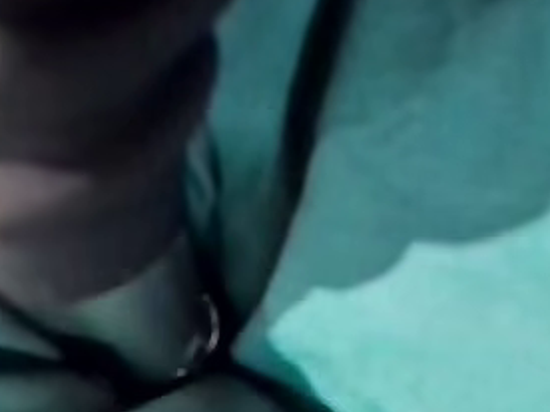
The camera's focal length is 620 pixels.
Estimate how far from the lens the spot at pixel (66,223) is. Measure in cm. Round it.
about 8 cm
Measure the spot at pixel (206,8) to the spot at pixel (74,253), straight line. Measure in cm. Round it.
about 3 cm
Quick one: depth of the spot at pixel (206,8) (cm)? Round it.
about 7 cm
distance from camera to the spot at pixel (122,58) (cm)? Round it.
about 7 cm
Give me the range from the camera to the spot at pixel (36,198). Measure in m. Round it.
about 0.08 m
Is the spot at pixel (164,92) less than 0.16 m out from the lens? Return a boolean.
true
